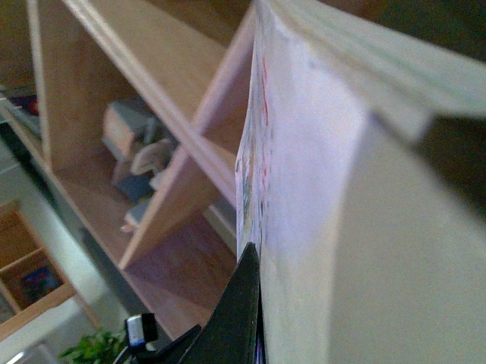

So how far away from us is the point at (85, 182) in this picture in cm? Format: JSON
{"result_cm": 83.5}
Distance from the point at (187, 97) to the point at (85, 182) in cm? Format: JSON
{"result_cm": 62.5}
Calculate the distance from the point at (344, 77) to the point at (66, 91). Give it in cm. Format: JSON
{"result_cm": 67.5}
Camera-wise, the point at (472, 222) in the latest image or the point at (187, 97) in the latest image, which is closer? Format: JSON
{"result": "point at (472, 222) in the latest image"}
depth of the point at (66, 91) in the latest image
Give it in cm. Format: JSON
{"result_cm": 60.4}
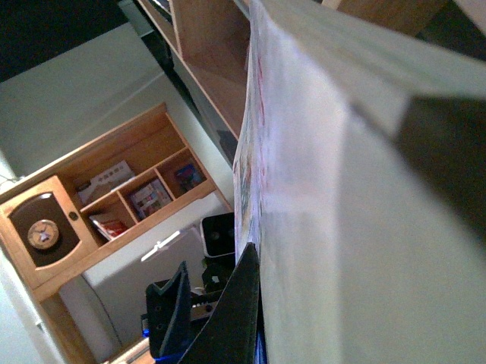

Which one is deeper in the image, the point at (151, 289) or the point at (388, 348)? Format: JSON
{"result": "point at (151, 289)"}
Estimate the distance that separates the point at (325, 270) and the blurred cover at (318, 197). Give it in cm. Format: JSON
{"result_cm": 1.3}
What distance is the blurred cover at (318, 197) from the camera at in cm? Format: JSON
{"result_cm": 5.7}
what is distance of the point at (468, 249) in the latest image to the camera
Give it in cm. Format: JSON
{"result_cm": 4.0}
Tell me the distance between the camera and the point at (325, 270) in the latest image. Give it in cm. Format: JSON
{"result_cm": 5.5}
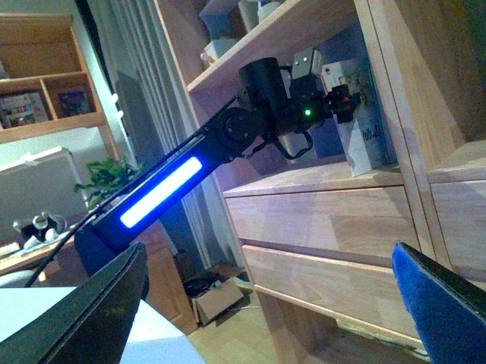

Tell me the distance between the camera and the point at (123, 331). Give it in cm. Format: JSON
{"result_cm": 8.4}
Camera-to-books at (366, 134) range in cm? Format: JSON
{"result_cm": 54.8}
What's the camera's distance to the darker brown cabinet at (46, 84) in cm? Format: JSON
{"result_cm": 165.1}
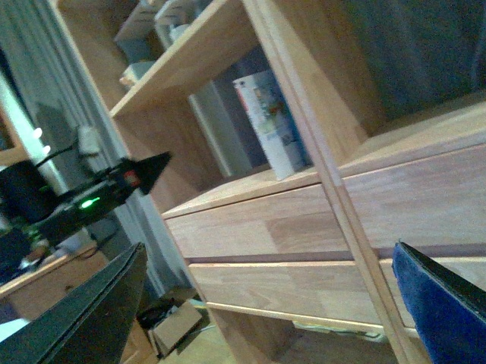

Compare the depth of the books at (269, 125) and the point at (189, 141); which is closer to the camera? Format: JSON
{"result": "books at (269, 125)"}
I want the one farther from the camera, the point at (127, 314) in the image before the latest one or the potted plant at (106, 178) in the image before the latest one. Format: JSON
{"result": "potted plant at (106, 178) in the image before the latest one"}
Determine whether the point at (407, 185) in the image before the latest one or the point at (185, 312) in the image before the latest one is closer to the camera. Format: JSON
{"result": "point at (407, 185) in the image before the latest one"}
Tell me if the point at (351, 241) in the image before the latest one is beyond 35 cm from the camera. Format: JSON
{"result": true}
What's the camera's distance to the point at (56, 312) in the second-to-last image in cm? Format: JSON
{"result_cm": 6.7}
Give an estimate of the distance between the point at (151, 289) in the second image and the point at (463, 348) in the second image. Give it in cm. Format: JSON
{"result_cm": 28.0}
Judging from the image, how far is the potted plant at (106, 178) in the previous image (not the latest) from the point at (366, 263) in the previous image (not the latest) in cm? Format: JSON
{"result_cm": 128.0}
